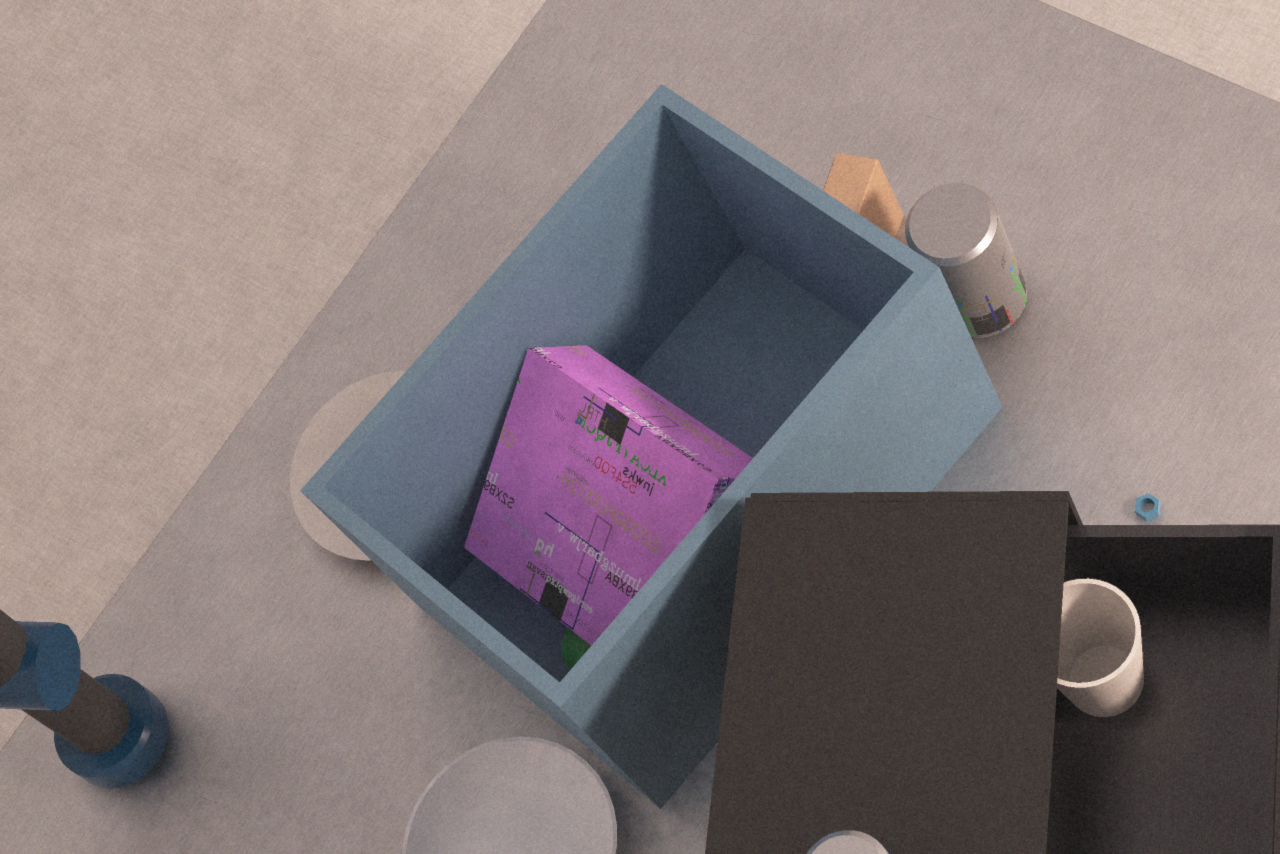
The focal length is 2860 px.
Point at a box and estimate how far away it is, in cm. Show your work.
Position in the image: (593, 486)
Opposite edges: (505, 578), (651, 389)
Span in pixels = √((651 − 505)² + (578 − 389)²) = 239 px
True span ≈ 17.6 cm
Depth = focal length × true span ÷ span in pixels = 2860 × 17.6 ÷ 239 = 210.6 cm
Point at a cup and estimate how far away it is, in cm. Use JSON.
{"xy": [1099, 648], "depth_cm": 183.1}
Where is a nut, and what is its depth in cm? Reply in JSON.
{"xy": [1143, 501], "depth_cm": 199.7}
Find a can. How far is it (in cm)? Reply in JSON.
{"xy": [969, 255], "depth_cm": 198.7}
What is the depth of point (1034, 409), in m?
2.056
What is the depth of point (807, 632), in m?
1.779
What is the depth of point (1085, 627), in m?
1.810
